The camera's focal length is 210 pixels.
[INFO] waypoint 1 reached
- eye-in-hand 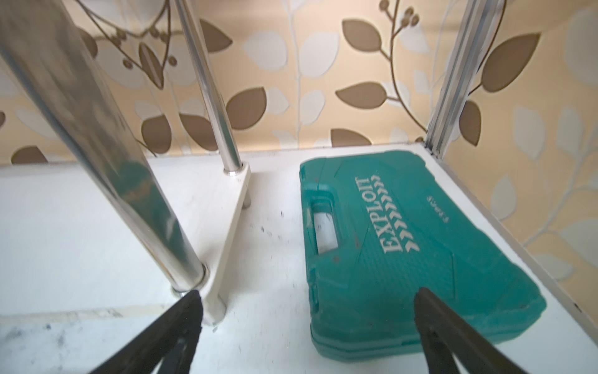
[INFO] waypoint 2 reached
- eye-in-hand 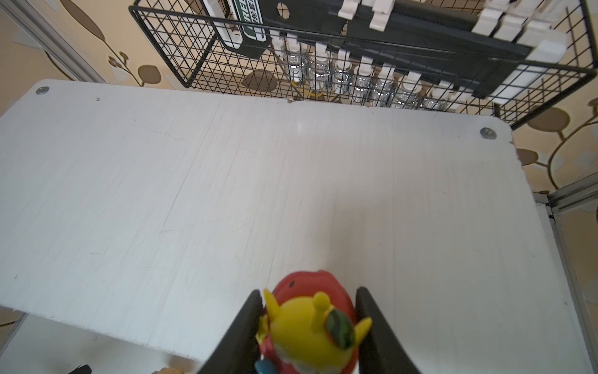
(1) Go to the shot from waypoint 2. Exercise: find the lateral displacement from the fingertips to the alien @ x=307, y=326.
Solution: 1 millimetre right.
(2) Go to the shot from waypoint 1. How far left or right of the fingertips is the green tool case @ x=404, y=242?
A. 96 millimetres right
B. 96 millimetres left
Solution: A.
